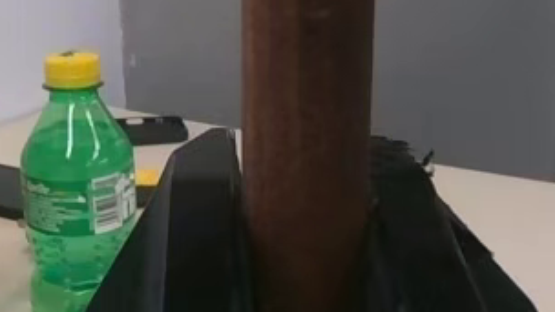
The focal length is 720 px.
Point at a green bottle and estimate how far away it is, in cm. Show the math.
Pixel: (79, 194)
Edges: (24, 201), (135, 191)
Apparent size = √((135 - 24)² + (201 - 191)²) = 111 px
Actual size ≈ 5.9 cm
Distance = focal length × actual size / apparent size = 720 × 5.9 / 111 = 38.3 cm
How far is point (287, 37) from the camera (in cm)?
6.6
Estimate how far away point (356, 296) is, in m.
0.070
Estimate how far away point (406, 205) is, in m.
0.074
